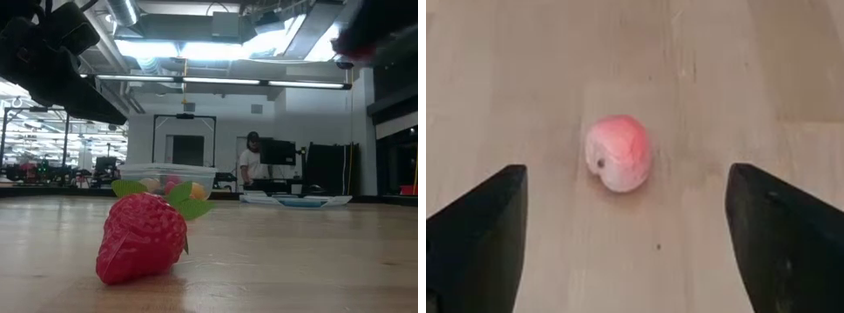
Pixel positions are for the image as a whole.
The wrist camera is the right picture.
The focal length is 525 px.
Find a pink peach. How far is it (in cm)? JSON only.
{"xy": [617, 155], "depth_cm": 21.9}
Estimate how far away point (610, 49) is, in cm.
29.0
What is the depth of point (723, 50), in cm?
28.8
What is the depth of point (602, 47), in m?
0.291
